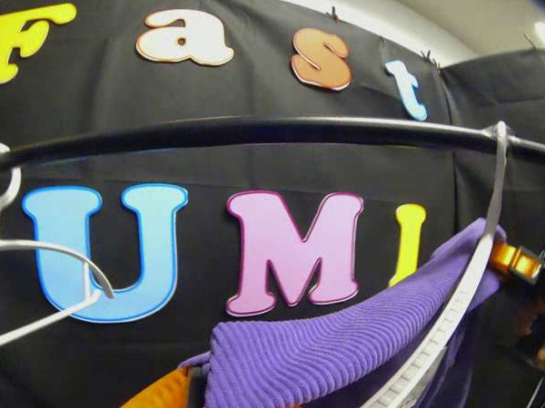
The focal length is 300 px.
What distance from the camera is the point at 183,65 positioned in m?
0.57

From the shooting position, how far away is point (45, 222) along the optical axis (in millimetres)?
409

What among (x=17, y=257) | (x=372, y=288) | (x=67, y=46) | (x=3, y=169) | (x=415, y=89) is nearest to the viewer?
(x=3, y=169)

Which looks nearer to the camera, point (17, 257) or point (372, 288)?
point (17, 257)

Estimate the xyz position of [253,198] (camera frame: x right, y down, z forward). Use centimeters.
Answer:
(-3.8, -1.4, 59.7)

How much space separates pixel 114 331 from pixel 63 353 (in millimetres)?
137

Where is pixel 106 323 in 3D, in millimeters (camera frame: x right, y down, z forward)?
(-309, 261, 446)

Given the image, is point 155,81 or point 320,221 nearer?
point 155,81

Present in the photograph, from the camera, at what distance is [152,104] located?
528mm

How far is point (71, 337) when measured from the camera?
41.0 cm

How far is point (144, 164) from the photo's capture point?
509 millimetres

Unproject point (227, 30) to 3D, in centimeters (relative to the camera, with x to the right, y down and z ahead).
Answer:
(-8.4, -52.3, 63.4)

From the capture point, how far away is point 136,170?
1.642 ft

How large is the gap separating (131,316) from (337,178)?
573mm

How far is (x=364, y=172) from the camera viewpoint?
732mm

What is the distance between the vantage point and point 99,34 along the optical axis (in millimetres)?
493

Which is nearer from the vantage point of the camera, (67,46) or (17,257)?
(17,257)

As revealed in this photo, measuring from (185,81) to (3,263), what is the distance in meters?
0.58

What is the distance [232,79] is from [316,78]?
0.805 feet

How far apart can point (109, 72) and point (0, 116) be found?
0.872ft

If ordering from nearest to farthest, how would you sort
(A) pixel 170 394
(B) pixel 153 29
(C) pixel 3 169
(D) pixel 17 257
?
(A) pixel 170 394
(C) pixel 3 169
(D) pixel 17 257
(B) pixel 153 29

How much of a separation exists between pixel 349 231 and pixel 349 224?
0.065 feet

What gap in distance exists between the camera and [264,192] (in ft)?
1.99
